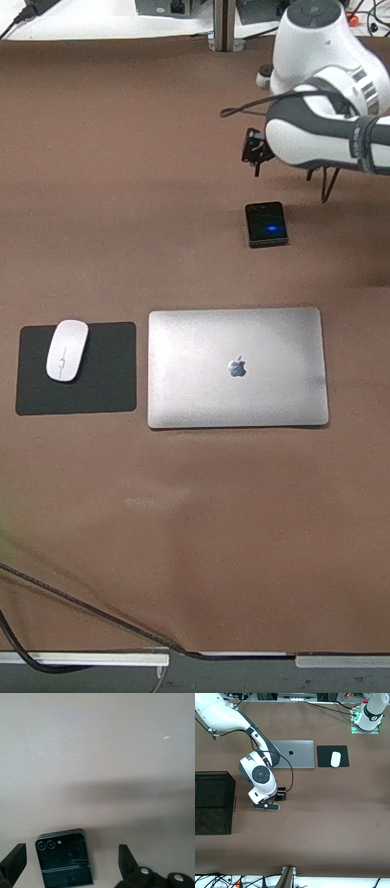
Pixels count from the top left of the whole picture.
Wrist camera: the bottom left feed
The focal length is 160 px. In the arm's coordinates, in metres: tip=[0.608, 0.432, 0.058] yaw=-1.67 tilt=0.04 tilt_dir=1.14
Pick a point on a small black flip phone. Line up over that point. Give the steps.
Small black flip phone: pixel (65, 857)
Going straight down, the gripper lands at: (77, 830)
Offset right in the picture ~ -0.017 m
Offset up in the picture ~ -0.037 m
Picture right, in the arm's axes = (cos(yaw), sin(yaw)) = (cos(-1.67), sin(-1.67)) = (-0.099, -0.995)
Picture up, in the arm's axes = (-sin(yaw), cos(yaw)) = (0.995, -0.099)
Move = offset right * picture right + offset up * picture up = -0.017 * (-0.099, -0.995) + (-0.037) * (0.995, -0.099) = (-0.035, 0.021) m
New position = tip + move = (0.608, 0.432) + (-0.035, 0.021) = (0.573, 0.453) m
Length of the move = sqrt((-0.035)**2 + 0.021**2) = 0.041 m
Lined up already (within 0.02 m)? 0.041 >= 0.02, so no
